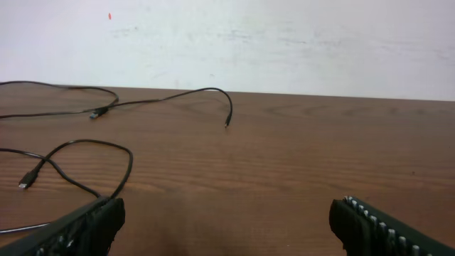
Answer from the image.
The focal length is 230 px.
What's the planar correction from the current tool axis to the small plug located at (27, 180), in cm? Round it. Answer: To center the small plug located at (27, 180) on the tool axis, the gripper moves 27 centimeters left and 12 centimeters down.
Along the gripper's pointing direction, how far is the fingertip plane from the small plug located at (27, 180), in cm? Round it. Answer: Moving straight along its axis, the tool tip reaches the level of the small plug located at (27, 180) after 17 centimeters.
